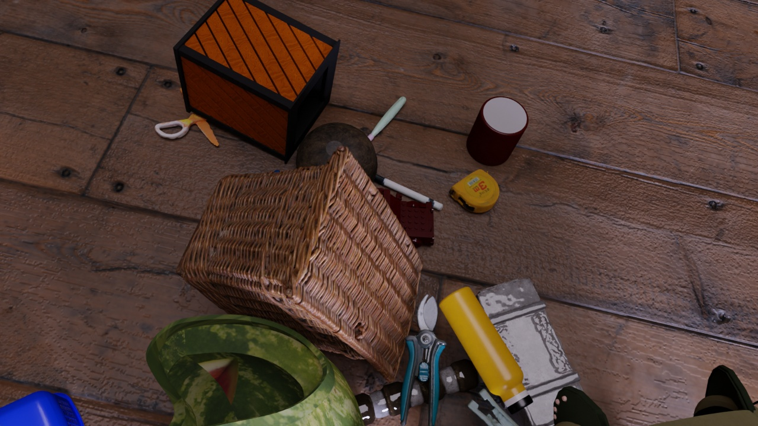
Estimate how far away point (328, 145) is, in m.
0.76
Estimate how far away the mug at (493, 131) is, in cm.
84.4
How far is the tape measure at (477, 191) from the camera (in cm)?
81.3
